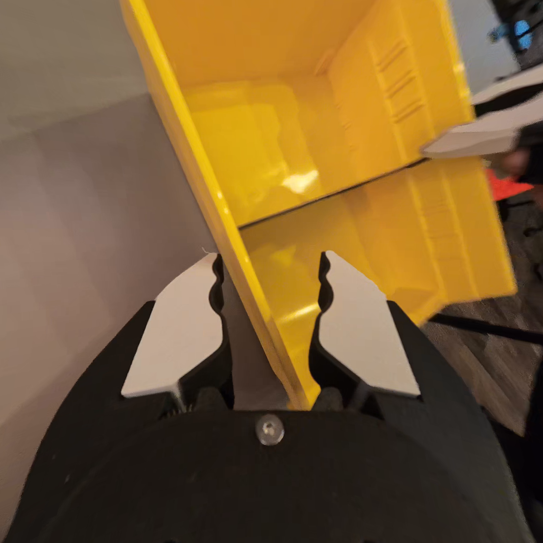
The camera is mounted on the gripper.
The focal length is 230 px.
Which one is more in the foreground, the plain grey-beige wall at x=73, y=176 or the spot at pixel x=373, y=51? The plain grey-beige wall at x=73, y=176 sits closer.
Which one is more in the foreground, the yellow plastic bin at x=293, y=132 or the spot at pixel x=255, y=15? The spot at pixel x=255, y=15 sits closer.
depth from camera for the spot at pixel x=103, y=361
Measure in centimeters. 6.7 cm or so.
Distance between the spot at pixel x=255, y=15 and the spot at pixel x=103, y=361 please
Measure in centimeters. Straight line: 22.6 cm.
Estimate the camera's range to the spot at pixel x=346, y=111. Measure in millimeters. 246 mm.
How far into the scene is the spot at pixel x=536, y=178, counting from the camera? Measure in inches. Estimated at 6.7 in.
